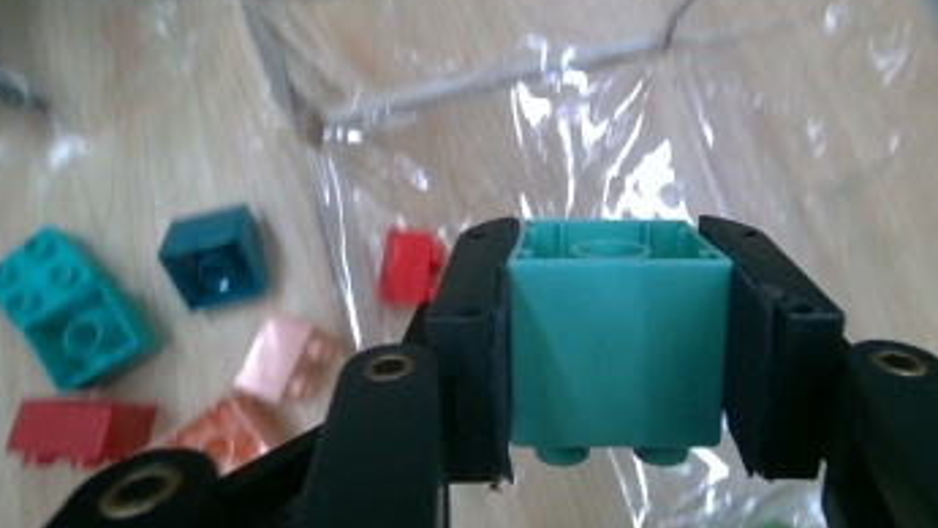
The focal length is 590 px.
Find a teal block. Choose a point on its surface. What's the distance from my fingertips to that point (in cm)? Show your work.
Where the fingertips would meet: at (603, 258), depth ~ 11.2 cm
Teal block: at (82, 325), depth ~ 23.3 cm
Ahead = object depth - fingertip depth = 23.3 - 11.2 = 12.1 cm
Right of the fingertips ~ -19.7 cm
Down from the fingertips ~ 3.4 cm
Total distance = sqrt(ahead**2 + right**2 + down**2) = sqrt(12.1**2 + (-19.7)**2 + 3.4**2) = 23.4 cm
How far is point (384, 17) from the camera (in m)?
0.307
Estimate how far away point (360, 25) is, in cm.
30.5
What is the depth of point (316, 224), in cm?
27.5
